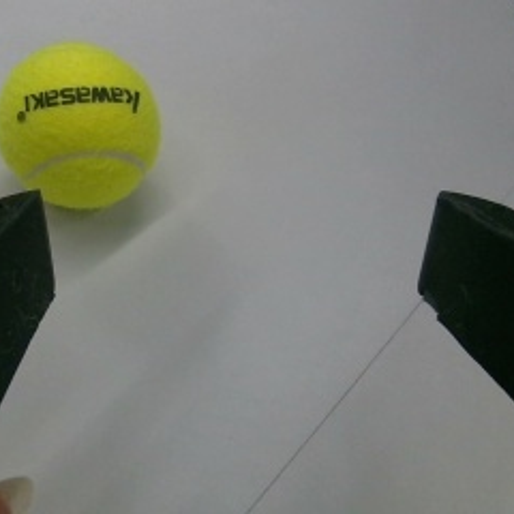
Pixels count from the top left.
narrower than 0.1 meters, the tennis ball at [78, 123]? Yes
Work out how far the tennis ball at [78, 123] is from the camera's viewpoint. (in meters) 0.165 meters
